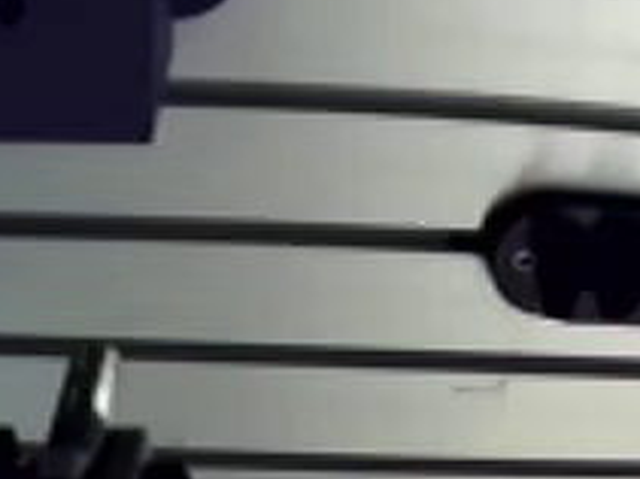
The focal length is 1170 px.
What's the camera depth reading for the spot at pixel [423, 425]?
Approx. 17.2 inches
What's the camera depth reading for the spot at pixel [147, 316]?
Approx. 16.1 inches
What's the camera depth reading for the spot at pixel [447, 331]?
Approx. 16.4 inches
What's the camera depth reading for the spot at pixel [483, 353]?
Approx. 16.9 inches
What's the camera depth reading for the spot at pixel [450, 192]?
Approx. 15.3 inches
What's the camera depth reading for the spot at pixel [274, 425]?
Approx. 17.1 inches
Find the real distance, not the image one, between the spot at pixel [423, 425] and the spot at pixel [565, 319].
Approx. 3.3 inches
